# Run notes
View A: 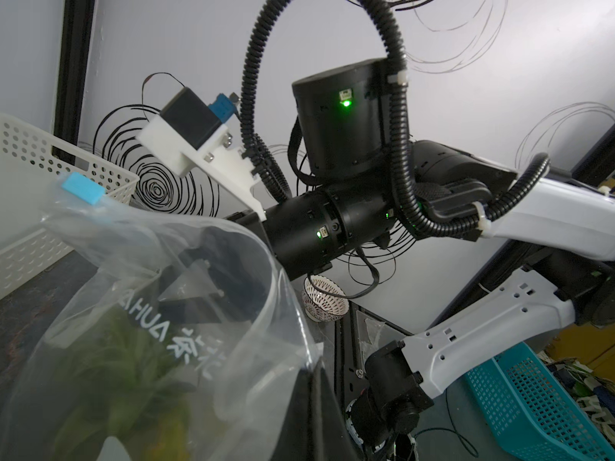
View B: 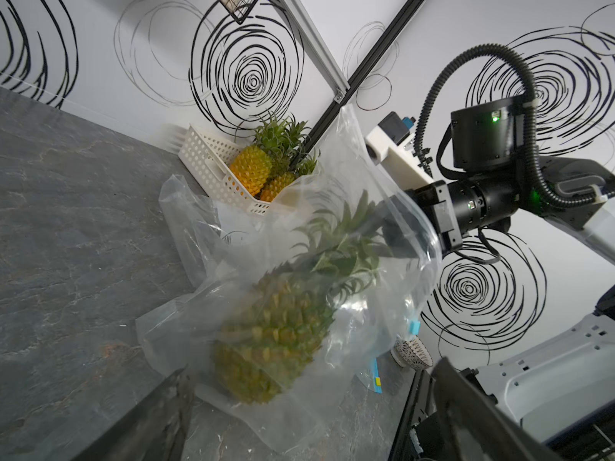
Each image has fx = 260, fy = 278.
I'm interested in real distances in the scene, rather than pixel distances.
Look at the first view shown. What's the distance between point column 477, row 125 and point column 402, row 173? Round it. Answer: 18 inches.
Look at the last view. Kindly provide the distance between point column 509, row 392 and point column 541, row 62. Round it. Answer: 30 inches.
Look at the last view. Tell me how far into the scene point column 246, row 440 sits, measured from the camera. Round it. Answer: 10 inches.
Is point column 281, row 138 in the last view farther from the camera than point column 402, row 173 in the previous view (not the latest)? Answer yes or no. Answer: Yes.
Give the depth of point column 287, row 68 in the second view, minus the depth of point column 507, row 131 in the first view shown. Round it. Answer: 8 inches.
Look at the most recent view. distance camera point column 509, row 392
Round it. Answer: 14 inches.
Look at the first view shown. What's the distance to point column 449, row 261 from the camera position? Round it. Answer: 25 inches.
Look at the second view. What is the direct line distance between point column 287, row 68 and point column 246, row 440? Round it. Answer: 30 inches.
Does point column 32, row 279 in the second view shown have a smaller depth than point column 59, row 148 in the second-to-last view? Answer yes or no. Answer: Yes.
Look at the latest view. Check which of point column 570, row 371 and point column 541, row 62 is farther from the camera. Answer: Point column 541, row 62.
